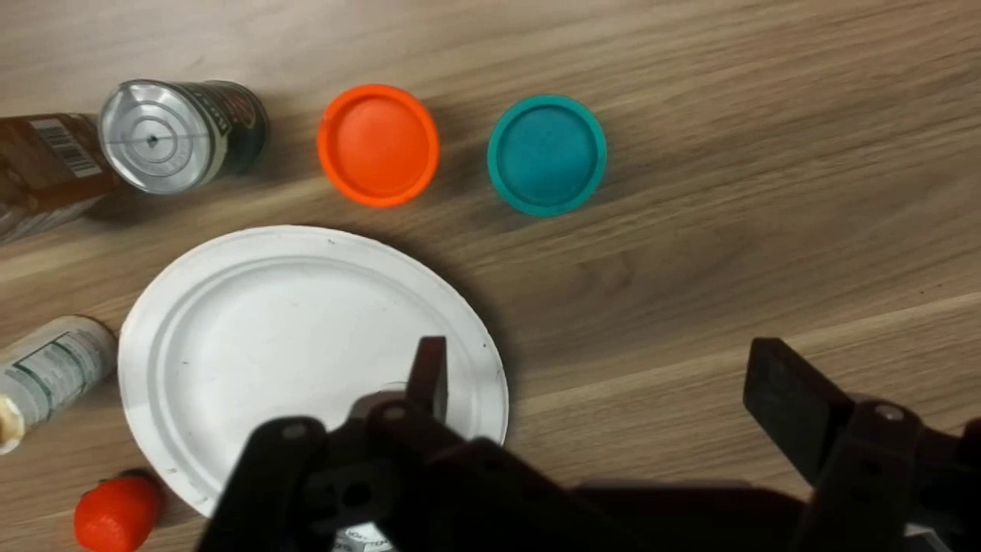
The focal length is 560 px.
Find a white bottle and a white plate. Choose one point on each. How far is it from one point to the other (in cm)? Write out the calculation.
White bottle: pixel (56, 363), depth: about 28.5 cm
White plate: pixel (277, 324), depth: about 32.2 cm
Gap in the image plane: about 9.9 cm
Depth gap = 32.2 - 28.5 = 3.7 cm
Straight-line distance = sqrt(gap in the image plane^2 + depth gap^2) = sqrt(9.9^2 + 3.7^2) = 10.6 cm
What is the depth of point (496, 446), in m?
0.096
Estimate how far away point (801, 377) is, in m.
0.133
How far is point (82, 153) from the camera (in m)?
0.269
